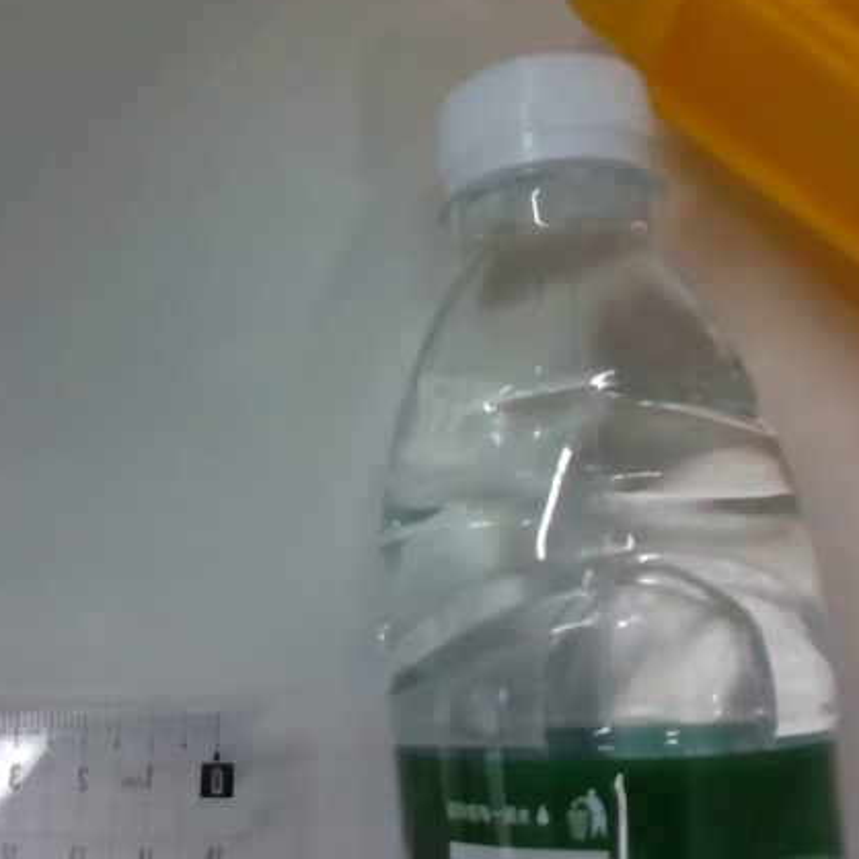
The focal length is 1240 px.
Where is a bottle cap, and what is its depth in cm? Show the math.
Position in the image: (539, 107)
Opposite edges: (440, 131), (648, 105)
Apparent size = sqrt((648 - 440)^2 + (131 - 105)^2) = 210 px
Real size ≈ 3.0 cm
Depth = focal length * real size / apparent size = 1240 * 3.0 / 210 = 17.7 cm
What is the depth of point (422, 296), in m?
0.212
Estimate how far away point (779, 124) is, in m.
0.176
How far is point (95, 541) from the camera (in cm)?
20.2
